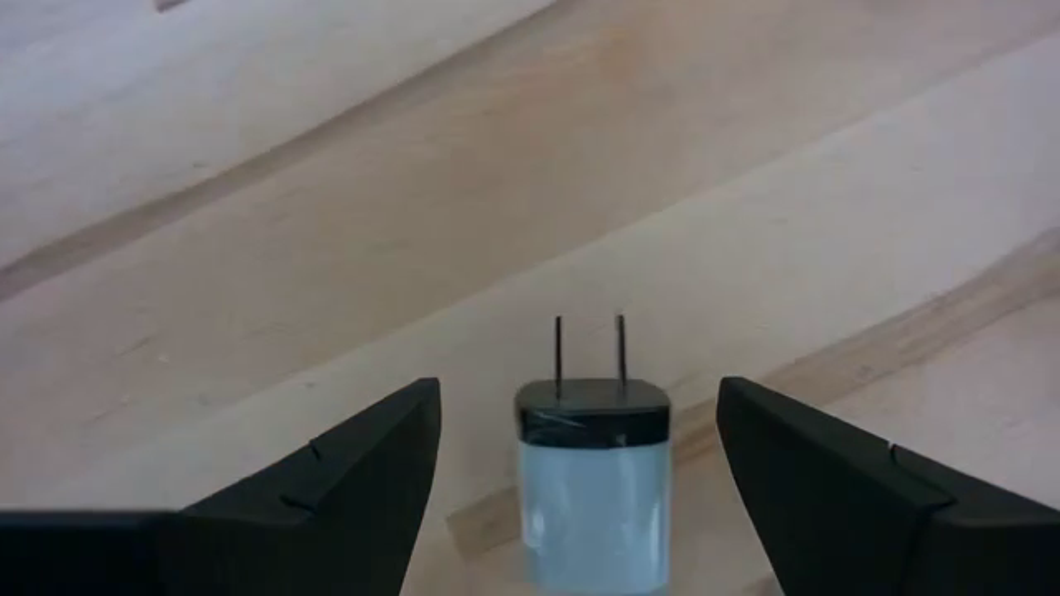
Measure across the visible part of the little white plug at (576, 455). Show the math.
Real size ≈ 2.6 cm
Endpoints: (519, 455), (669, 455)
Size in the image = 669 − 519 = 150 px
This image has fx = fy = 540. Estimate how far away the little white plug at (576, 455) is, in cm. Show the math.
Distance from the camera = focal length × real size / size in the image = 540 × 2.6 / 150 = 9.4 cm
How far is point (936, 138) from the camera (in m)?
0.109
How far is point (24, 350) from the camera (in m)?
0.114
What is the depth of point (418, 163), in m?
0.111
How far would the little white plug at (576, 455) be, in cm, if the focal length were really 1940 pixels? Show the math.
Distance from the camera = focal length × real size / size in the image = 1940 × 2.6 / 150 = 33.6 cm
